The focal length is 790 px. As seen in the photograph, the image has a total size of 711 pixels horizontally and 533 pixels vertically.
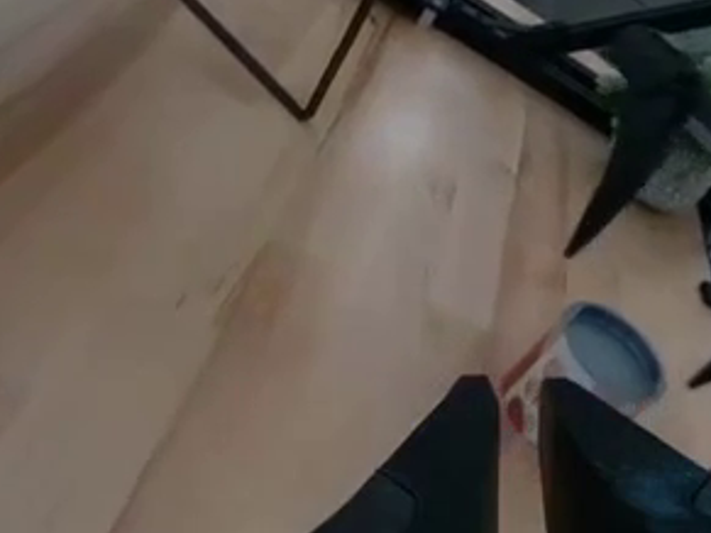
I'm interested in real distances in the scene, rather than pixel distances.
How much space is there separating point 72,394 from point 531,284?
292mm

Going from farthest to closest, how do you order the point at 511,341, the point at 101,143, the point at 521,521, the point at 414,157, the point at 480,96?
1. the point at 480,96
2. the point at 414,157
3. the point at 511,341
4. the point at 101,143
5. the point at 521,521

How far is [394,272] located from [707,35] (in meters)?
0.393

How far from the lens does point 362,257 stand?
0.441 meters

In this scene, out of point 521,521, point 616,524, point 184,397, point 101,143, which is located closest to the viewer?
point 616,524

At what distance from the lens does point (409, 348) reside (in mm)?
410

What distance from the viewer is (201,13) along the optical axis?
1.754 feet

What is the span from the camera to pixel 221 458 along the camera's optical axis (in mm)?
319

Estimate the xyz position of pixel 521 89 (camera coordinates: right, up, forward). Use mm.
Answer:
(151, 159, 699)

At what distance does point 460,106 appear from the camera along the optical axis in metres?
0.620

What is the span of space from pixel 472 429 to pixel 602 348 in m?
0.332

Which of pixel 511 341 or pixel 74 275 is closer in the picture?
pixel 74 275

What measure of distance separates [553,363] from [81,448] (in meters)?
0.213

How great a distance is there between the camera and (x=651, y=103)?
0.319 m

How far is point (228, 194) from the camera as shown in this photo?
1.403 ft

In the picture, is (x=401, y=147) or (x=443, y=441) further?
(x=401, y=147)

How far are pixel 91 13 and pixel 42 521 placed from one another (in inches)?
12.31

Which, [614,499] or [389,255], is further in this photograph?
[389,255]

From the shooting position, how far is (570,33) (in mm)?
690

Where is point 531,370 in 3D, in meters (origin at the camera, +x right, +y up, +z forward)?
(0.091, -0.053, 0.397)

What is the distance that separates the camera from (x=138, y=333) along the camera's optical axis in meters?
0.342

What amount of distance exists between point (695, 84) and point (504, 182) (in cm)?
25.9

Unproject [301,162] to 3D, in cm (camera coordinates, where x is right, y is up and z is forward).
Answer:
(-3.0, 6.1, 47.6)
